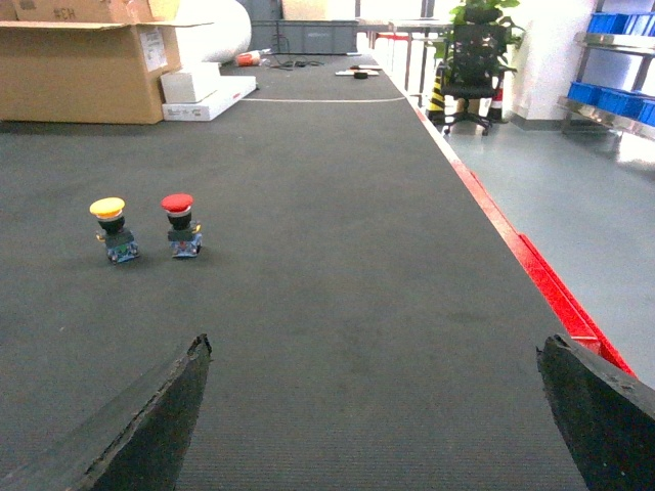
How far in the gripper's pointing direction does the red strip at (578, 322) lie beyond the fingertips? (Unit: centimeters) Leave out the unit.
27.5
How far ahead of your fingertips is the dark conveyor belt at (372, 317), counting only the way the gripper faces? (Unit: centimeters) Leave out the unit.
27.6
Lateral offset, tool tip to the red strip at (578, 322)? (Unit: centimeters) Leave out the unit. Count left as positive.
-25.0
